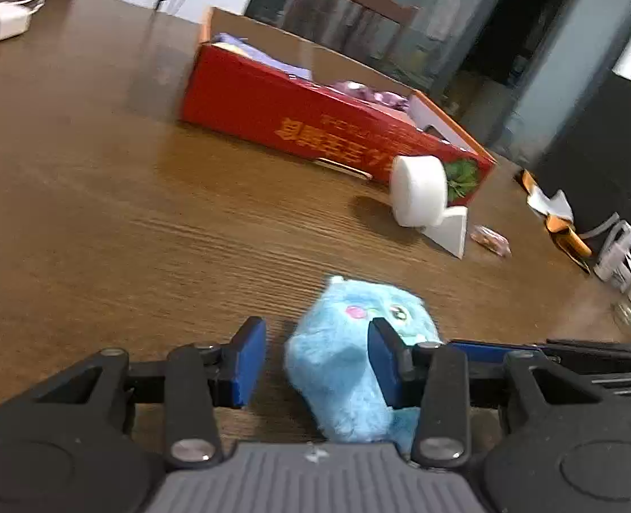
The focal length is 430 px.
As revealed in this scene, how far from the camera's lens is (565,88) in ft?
7.620

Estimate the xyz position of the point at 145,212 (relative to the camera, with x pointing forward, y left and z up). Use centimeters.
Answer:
(22.9, 9.7, 2.4)

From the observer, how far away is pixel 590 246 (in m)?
0.617

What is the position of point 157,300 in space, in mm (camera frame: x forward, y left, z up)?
(188, 73, -21)

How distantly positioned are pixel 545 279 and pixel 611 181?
0.367 meters

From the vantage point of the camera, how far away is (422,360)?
0.106 metres

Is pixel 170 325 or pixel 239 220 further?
pixel 239 220

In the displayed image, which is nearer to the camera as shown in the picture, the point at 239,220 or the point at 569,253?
the point at 239,220

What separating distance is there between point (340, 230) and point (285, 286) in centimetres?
9.2

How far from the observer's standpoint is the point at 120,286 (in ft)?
0.598

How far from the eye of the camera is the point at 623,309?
492 mm

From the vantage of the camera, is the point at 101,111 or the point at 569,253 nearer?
the point at 101,111

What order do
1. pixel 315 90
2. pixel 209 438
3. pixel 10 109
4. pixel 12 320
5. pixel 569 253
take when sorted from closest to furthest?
pixel 209 438 → pixel 12 320 → pixel 10 109 → pixel 315 90 → pixel 569 253

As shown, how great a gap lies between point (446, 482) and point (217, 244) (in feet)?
0.662

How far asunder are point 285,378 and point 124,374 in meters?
0.109

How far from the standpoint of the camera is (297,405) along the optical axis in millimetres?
180

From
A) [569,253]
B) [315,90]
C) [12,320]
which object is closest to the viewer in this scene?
[12,320]

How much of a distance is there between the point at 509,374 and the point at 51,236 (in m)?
0.201

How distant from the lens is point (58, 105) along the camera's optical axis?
0.870 feet

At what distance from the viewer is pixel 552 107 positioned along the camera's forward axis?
7.917 feet

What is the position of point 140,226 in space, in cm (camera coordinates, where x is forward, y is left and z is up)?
(21.9, 9.6, 1.5)

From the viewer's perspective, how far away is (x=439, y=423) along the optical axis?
2.77 inches

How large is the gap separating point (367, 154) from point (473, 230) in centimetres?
14.9
